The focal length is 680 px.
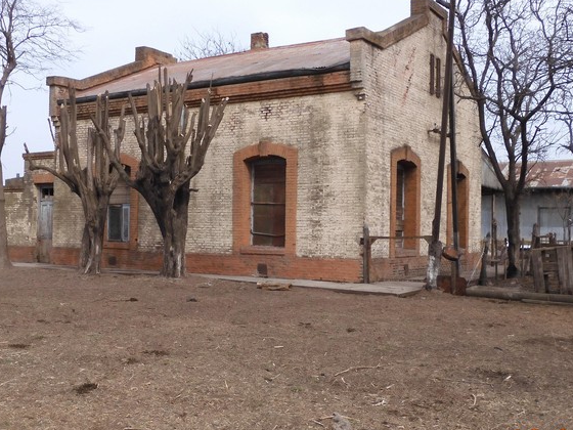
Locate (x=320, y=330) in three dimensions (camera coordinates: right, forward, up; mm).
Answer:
(463, 9174, -1557)

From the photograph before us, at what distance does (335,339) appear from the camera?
8.46m

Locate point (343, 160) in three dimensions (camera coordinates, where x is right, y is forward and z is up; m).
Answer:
(1.27, 15.10, 1.22)

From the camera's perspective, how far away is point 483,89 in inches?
738

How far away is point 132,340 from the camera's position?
26.2 ft

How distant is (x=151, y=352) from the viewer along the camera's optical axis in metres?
7.30

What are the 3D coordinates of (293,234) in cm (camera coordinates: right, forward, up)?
(15, 1566, -46)

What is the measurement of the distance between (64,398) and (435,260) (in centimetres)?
991

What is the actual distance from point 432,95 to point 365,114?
4.09 m

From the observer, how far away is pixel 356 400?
5655 mm

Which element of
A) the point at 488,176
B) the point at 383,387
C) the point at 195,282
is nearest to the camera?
the point at 383,387

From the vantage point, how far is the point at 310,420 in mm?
5073

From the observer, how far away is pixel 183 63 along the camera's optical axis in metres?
24.0

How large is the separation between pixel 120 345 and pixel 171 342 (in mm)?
605

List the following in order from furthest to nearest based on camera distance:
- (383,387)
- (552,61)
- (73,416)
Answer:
(552,61)
(383,387)
(73,416)

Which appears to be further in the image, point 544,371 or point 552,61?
point 552,61

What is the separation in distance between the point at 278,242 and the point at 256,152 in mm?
2236

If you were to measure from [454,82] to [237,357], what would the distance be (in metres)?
14.6

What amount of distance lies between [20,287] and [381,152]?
27.2 ft

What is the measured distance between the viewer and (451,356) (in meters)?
7.47

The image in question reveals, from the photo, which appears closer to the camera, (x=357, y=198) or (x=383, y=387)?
(x=383, y=387)

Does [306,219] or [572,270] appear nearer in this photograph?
[572,270]

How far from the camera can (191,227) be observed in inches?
681
